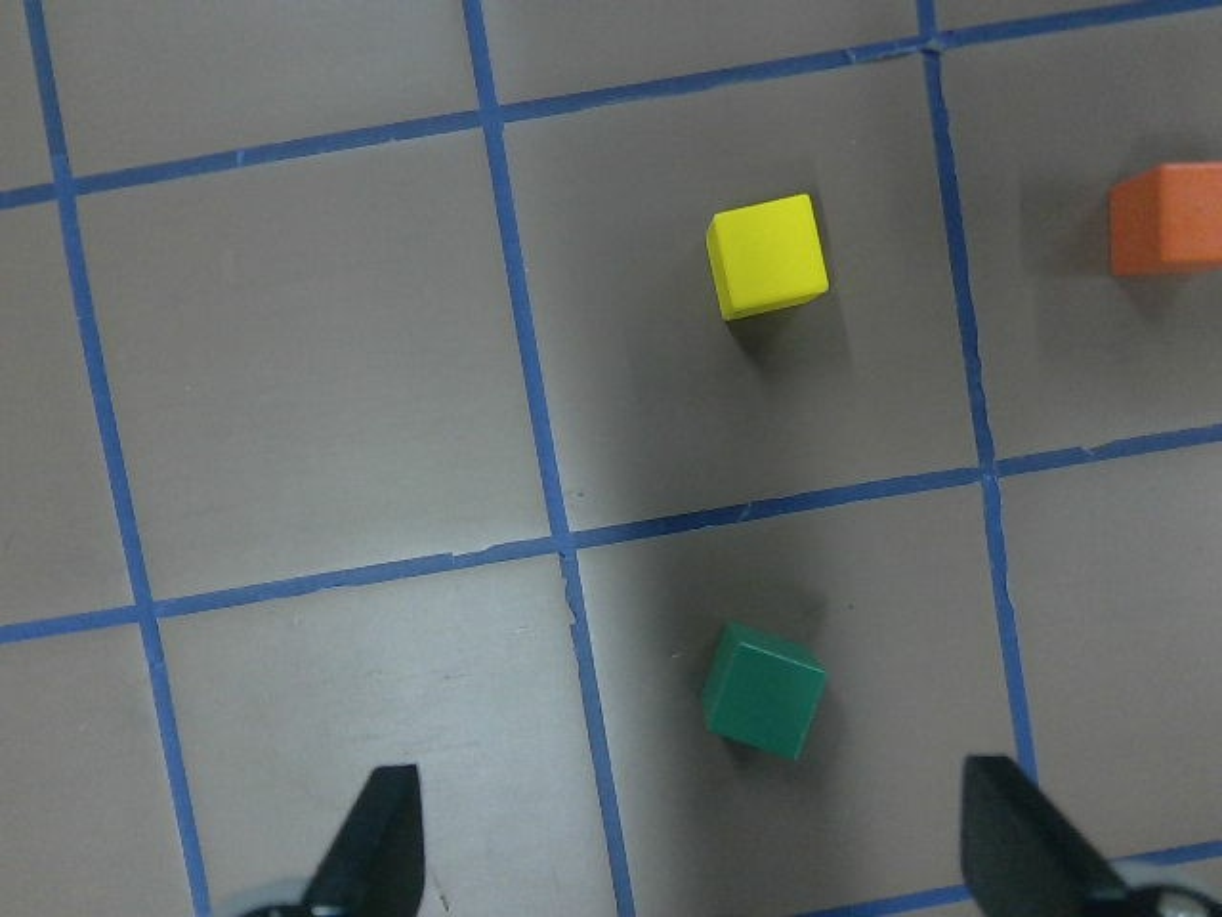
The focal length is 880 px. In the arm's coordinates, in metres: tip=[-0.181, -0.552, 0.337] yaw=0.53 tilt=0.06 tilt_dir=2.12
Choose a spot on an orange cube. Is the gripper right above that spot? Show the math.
Orange cube: pixel (1169, 209)
Going straight down, the gripper lands at: (640, 539)
Error right in the image ≈ 0.268 m
Error up in the image ≈ 0.169 m
Image right, in the arm's axes = (cos(yaw), sin(yaw)) = (cos(0.53), sin(0.53)) = (0.863, 0.506)
Image up, in the arm's axes = (-sin(yaw), cos(yaw)) = (-0.506, 0.863)
Move = error right × image right + error up × image up = 0.268 × (0.863, 0.506) + 0.169 × (-0.506, 0.863) = (0.146, 0.281) m
Target = tip + move = (-0.181, -0.552) + (0.146, 0.281) = (-0.035, -0.271) m
Length of the move = √(0.146² + 0.281²) = 0.317 m
Lined up (within 0.02 m)? 0.317 ≥ 0.02, so no
